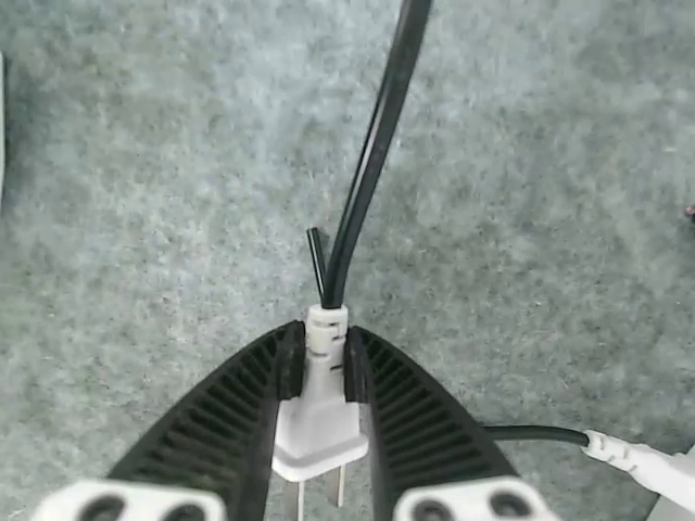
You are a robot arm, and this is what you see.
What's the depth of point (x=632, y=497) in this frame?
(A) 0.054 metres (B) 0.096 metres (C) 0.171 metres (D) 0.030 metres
C
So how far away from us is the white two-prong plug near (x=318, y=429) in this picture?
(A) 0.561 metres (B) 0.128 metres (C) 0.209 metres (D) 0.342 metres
B
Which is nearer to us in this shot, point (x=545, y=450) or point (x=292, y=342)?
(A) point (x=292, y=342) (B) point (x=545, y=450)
A
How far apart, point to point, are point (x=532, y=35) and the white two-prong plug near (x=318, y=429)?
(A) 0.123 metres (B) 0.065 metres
A
